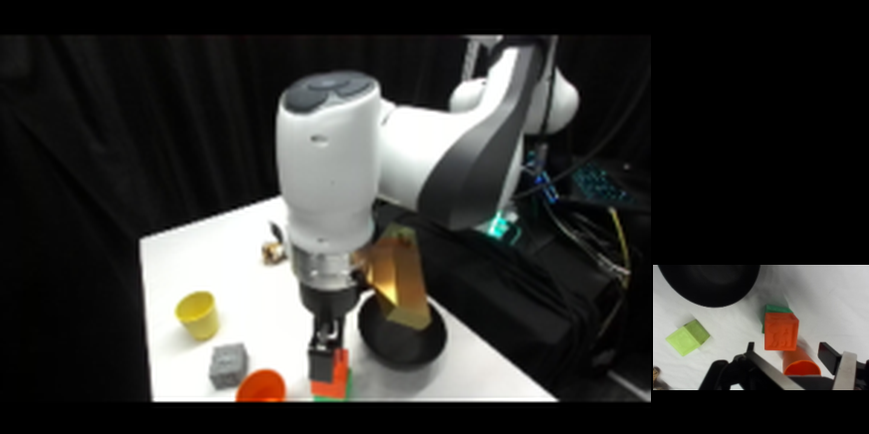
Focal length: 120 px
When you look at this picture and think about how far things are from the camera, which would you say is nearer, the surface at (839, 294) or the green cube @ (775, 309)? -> green cube @ (775, 309)
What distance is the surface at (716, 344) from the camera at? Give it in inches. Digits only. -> 12.6
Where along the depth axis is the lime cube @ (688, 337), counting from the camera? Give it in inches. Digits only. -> 10.3
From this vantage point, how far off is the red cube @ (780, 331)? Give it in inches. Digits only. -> 7.3
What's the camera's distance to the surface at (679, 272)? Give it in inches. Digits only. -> 9.4
